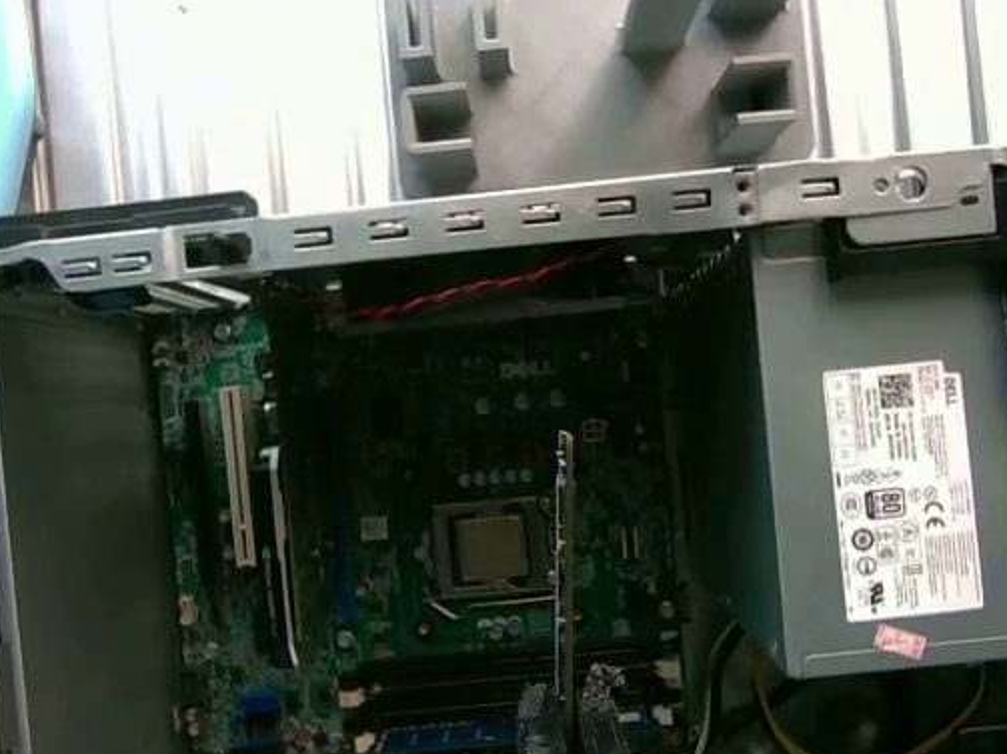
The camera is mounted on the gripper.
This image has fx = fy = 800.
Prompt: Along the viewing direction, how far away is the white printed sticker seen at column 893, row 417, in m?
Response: 0.242 meters, roughly.

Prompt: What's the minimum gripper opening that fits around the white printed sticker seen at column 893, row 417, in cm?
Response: Just about 4.2 centimeters.

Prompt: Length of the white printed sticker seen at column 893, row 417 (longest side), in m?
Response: My estimate is 0.076 meters.

